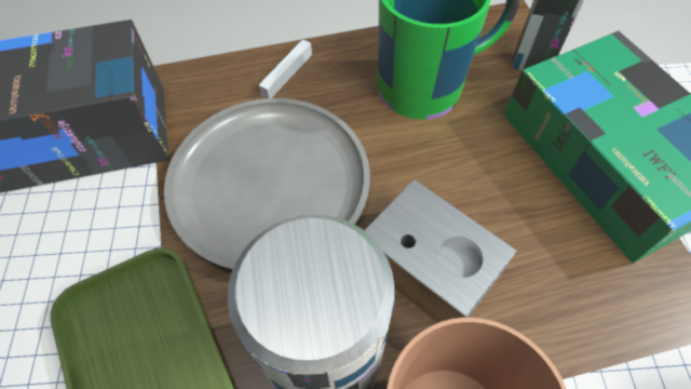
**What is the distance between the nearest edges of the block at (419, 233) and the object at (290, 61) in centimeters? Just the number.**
14.6

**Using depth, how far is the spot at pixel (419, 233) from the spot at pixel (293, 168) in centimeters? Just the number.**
11.5

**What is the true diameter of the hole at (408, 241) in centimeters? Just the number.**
0.9

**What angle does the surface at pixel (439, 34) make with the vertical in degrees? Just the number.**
2

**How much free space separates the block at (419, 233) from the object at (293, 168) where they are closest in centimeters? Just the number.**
1.5

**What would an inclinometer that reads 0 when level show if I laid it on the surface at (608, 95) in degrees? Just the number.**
0

